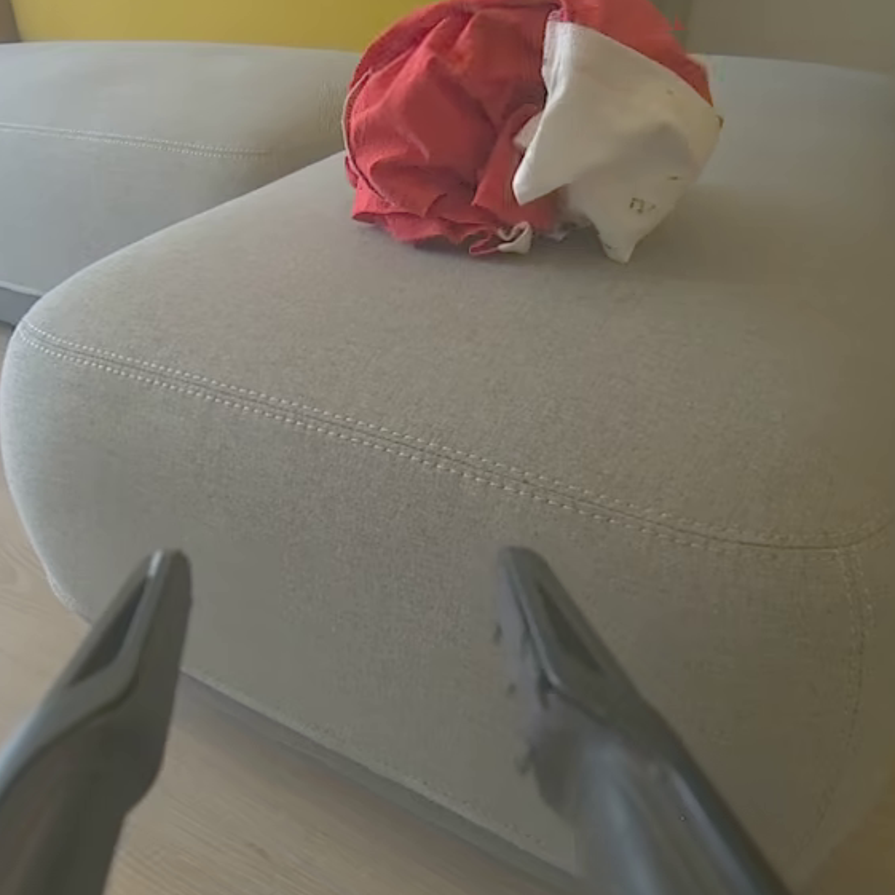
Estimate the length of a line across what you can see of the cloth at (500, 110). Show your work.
Physical span: about 20.3 cm
Edge pixels: (345, 110), (713, 110)
Span in the image = 713 - 345 = 368 px
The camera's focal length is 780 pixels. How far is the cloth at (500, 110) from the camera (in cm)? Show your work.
Distance = focal length * physical span / span in the image = 780 * 20.3 / 368 = 43.0 cm
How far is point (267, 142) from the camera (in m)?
0.86
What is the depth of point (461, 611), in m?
0.37
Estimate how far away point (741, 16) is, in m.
1.30
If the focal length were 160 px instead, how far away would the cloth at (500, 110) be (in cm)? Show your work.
Distance = focal length * physical span / span in the image = 160 * 20.3 / 368 = 8.8 cm
